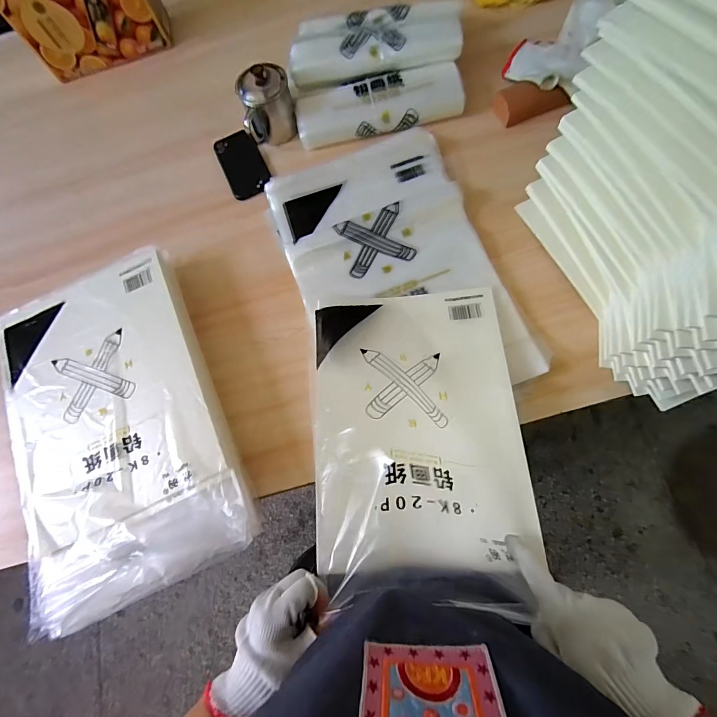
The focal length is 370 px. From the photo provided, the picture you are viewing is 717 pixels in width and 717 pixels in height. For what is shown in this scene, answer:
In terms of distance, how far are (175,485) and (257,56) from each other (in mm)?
802

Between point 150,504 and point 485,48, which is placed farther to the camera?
point 485,48

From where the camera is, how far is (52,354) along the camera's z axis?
53.7 cm

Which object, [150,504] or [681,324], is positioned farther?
[150,504]

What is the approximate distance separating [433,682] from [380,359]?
1.075ft

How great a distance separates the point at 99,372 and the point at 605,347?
0.714 metres

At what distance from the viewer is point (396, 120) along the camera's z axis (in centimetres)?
65.2

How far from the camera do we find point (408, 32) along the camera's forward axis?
61.7 centimetres

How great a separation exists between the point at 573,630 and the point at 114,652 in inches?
57.37

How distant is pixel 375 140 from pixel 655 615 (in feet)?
4.641

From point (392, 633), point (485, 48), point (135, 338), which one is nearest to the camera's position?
point (392, 633)

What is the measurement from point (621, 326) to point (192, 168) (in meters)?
0.747

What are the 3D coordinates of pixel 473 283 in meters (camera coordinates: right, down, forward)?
(0.174, -0.113, 0.559)

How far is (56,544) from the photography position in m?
0.457

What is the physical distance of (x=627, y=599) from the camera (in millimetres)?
1046

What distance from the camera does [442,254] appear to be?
0.581 m

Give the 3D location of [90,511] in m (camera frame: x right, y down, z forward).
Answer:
(-0.341, 0.195, 0.461)

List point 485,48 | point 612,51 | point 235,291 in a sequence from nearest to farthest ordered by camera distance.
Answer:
point 612,51
point 235,291
point 485,48

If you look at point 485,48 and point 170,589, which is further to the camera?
point 170,589

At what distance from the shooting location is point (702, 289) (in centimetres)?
33.6

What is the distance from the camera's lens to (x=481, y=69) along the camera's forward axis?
682 millimetres

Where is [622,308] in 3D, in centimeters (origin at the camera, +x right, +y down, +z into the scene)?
(33.9, -6.3, 47.3)

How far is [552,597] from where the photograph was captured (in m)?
0.324
